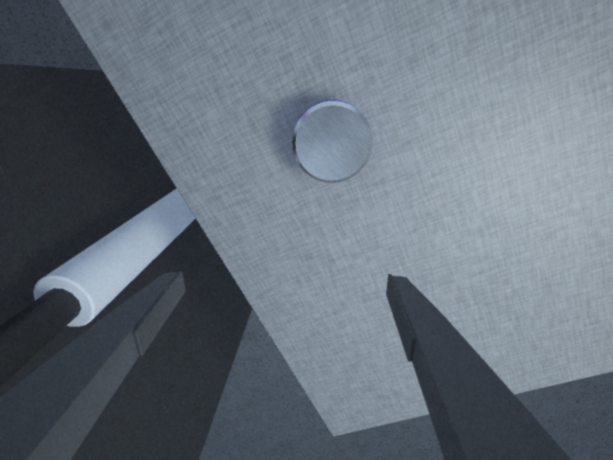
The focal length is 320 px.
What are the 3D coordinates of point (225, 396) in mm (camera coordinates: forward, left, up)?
(1489, 372, -763)

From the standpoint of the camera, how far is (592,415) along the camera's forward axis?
1382 millimetres

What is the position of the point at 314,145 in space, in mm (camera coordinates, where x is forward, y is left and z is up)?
(341, -9, 89)

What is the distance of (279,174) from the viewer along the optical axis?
392 mm

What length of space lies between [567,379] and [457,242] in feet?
0.988

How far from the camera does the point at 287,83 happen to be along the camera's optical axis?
0.351 m

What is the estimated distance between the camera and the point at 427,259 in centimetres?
42.5

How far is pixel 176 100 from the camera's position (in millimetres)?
366

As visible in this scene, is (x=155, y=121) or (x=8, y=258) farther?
(x=8, y=258)

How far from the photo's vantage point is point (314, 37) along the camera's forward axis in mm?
332

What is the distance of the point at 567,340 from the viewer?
46.2 centimetres

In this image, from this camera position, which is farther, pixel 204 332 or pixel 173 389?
pixel 204 332

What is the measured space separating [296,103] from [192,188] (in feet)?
0.543

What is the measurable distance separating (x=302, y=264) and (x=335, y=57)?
252mm

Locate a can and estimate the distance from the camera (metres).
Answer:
(332, 141), 0.338 metres

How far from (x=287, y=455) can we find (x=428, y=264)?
164.8cm

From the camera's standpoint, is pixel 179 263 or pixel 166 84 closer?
pixel 166 84

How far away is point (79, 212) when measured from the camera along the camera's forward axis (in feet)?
2.066
